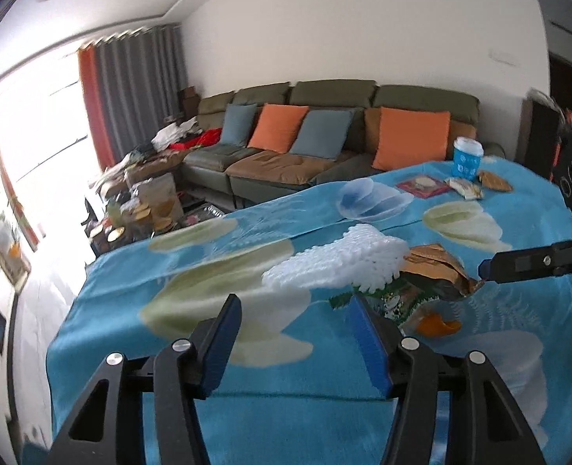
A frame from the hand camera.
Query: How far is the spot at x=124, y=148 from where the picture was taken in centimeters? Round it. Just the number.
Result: 260
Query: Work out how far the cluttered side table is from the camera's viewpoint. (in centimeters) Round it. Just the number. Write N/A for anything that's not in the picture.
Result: 84
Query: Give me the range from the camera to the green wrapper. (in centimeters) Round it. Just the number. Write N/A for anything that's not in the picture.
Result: 14
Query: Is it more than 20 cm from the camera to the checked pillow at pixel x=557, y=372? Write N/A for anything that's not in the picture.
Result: N/A
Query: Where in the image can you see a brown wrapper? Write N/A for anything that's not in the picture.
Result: x=494, y=180
